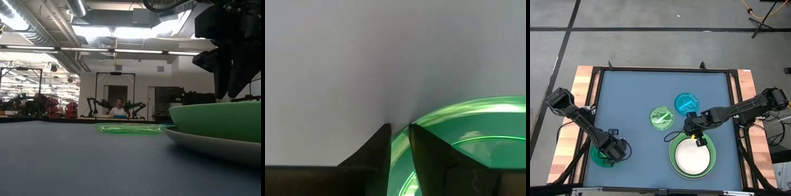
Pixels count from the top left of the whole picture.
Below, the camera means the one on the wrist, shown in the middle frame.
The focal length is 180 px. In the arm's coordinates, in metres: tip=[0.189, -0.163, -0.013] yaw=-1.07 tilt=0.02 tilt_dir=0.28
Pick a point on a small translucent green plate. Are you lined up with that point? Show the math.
Small translucent green plate: pixel (480, 135)
Where the gripper would land: (400, 130)
Offset right in the picture ≈ 0.050 m
Offset up in the picture ≈ -0.003 m
Picture right, in the arm's axes = (cos(yaw), sin(yaw)) = (cos(-1.07), sin(-1.07)) = (0.480, -0.877)
Picture up, in the arm's axes = (-sin(yaw), cos(yaw)) = (0.877, 0.480)
Move = offset right * picture right + offset up * picture up = 0.050 * (0.480, -0.877) + (-0.003) * (0.877, 0.480) = (0.021, -0.045) m
New position = tip + move = (0.189, -0.163) + (0.021, -0.045) = (0.210, -0.208) m
Distance to move = sqrt(0.021^2 + (-0.045)^2) = 0.050 m
Lined up (within 0.02 m)? 0.050 >= 0.02, so no
